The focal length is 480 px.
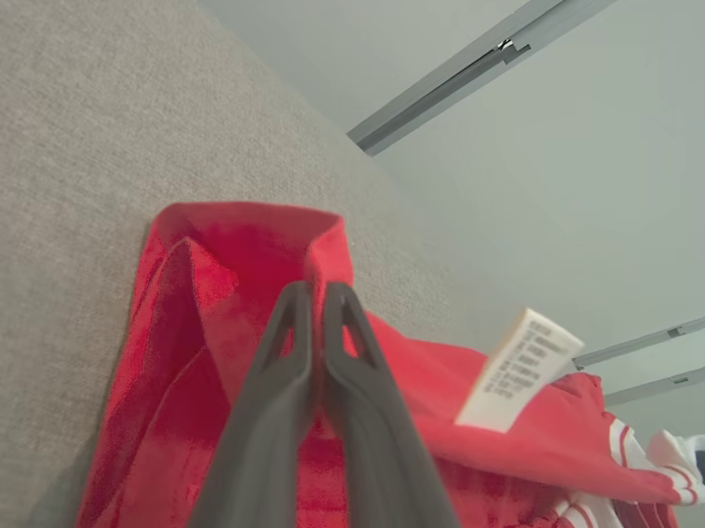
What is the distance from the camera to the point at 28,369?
0.113 m

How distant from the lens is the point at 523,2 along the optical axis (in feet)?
1.908

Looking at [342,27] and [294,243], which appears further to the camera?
[342,27]

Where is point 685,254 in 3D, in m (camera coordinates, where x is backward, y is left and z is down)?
(-1.022, -0.698, -0.019)

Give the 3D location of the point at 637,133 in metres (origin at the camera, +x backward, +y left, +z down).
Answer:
(-0.763, -0.447, -0.205)

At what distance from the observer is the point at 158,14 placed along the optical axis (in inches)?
9.11

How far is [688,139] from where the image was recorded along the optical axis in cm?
77.8

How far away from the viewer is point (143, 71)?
0.198 meters

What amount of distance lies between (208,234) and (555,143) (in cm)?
73.4

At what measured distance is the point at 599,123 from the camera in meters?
0.741

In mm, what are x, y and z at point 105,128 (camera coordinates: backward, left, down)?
(-165, 88, -48)

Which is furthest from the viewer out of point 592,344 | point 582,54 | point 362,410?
point 592,344

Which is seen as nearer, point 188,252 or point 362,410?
point 362,410

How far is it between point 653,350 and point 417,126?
994 millimetres

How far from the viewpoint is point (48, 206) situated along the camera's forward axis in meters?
0.135

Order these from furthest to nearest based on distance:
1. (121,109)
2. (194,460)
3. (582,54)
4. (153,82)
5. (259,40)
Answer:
(582,54) > (259,40) > (153,82) > (121,109) > (194,460)

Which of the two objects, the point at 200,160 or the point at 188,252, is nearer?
the point at 188,252

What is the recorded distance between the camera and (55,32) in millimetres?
167

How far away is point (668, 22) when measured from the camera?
623mm

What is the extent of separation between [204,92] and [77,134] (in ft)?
0.285

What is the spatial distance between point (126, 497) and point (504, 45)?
672mm

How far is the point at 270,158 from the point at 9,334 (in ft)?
0.526

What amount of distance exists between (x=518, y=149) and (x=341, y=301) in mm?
744
